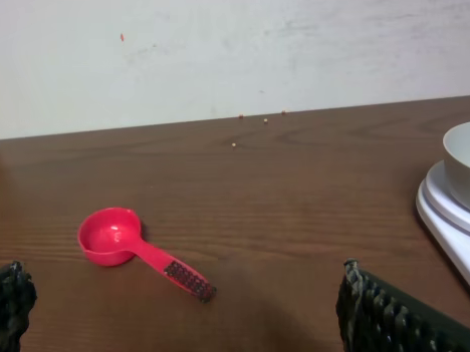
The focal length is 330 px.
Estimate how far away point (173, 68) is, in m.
0.57
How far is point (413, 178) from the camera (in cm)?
37.8
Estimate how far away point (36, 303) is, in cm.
30.6
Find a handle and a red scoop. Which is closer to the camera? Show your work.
Handle: at (180, 273), depth ≈ 29.3 cm
Red scoop: at (110, 242), depth ≈ 34.9 cm
Comparison: 29.3 < 34.9
Answer: handle
